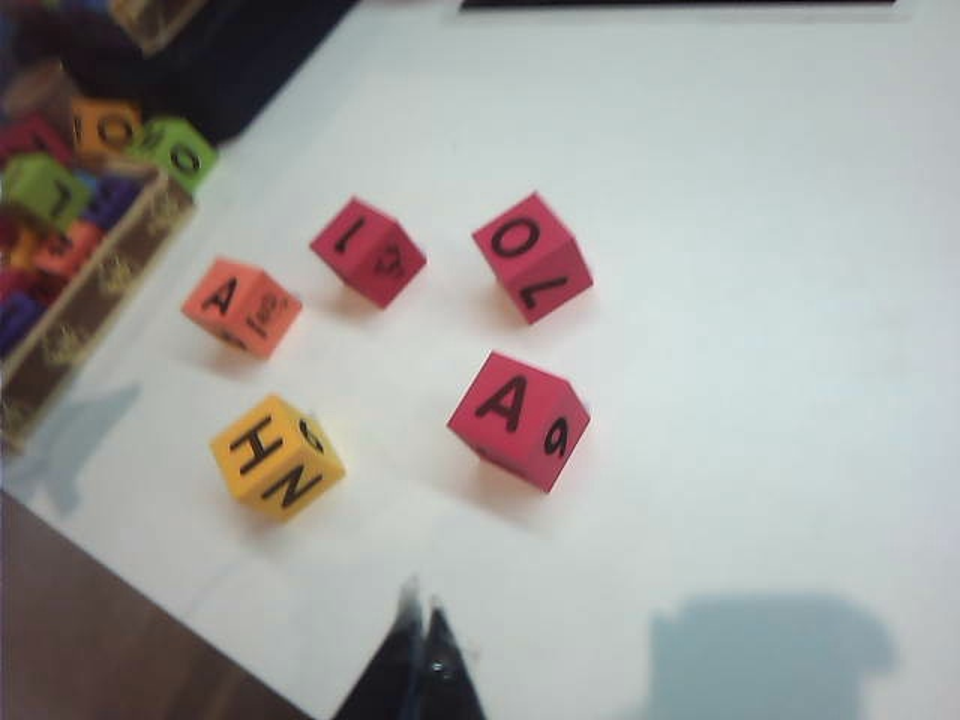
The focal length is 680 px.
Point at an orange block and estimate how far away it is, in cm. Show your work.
Pixel: (237, 303)
Edges: (202, 278), (283, 332)
Size in pixels = √((283 − 202)² + (332 − 278)²) = 97 px
Real size ≈ 6.9 cm
Distance from the camera = focal length × real size / size in pixels = 680 × 6.9 / 97 = 48.4 cm
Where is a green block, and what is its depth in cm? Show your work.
Pixel: (168, 141)
Edges: (163, 168), (189, 125)
Size in pixels = √((189 − 163)² + (168 − 125)²) = 50 px
Real size ≈ 4.8 cm
Distance from the camera = focal length × real size / size in pixels = 680 × 4.8 / 50 = 65.3 cm
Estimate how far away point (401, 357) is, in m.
0.465
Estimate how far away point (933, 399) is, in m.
0.333
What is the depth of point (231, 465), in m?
0.404
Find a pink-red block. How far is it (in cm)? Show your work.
Pixel: (521, 416)
Edges: (469, 388), (573, 447)
Size in pixels = √((573 − 469)² + (447 − 388)²) = 120 px
Real size ≈ 6.7 cm
Distance from the camera = focal length × real size / size in pixels = 680 × 6.7 / 120 = 38.0 cm
